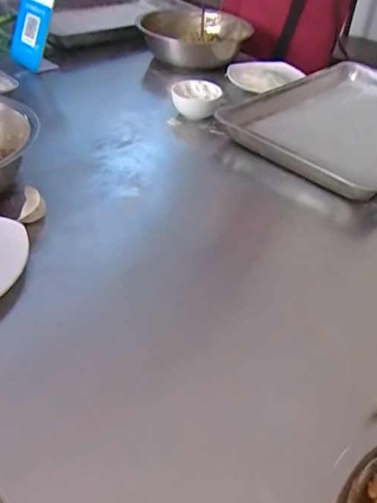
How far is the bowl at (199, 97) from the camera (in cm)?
98.0
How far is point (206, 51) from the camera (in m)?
1.175
